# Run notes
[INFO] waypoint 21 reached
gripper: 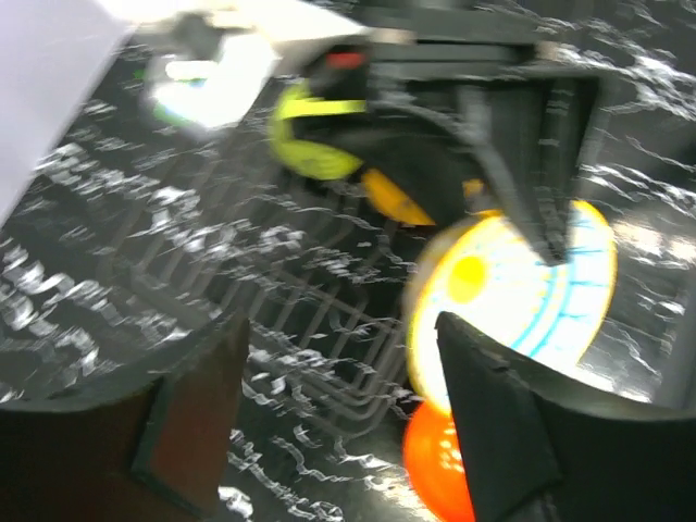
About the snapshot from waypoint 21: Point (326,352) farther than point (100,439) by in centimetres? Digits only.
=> 33.4
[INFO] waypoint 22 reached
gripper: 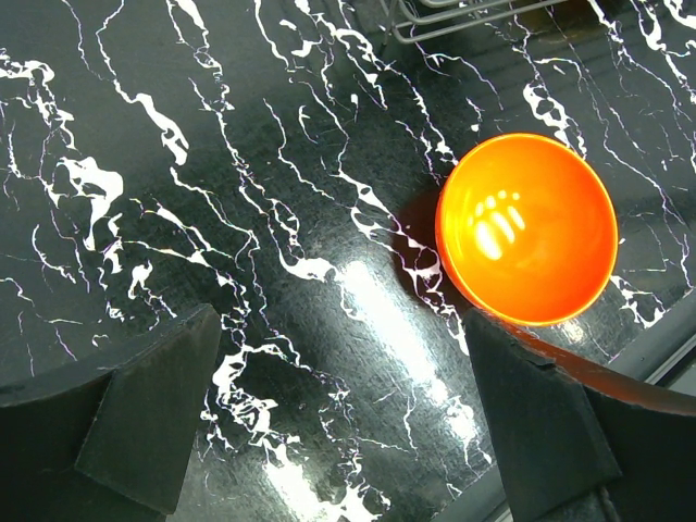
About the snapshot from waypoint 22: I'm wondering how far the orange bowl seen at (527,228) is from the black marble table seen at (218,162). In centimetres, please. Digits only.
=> 20.5
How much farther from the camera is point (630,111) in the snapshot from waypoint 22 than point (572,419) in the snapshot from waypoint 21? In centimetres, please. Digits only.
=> 26.3
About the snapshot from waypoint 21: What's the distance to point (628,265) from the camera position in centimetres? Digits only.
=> 39.4
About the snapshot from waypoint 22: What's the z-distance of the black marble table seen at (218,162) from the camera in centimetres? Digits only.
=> 26.9
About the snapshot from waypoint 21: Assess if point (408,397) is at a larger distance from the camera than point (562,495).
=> yep
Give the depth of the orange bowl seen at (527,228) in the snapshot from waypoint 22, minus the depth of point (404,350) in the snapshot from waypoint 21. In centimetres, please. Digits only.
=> -12.4
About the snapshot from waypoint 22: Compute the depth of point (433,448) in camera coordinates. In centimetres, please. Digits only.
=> 27.2
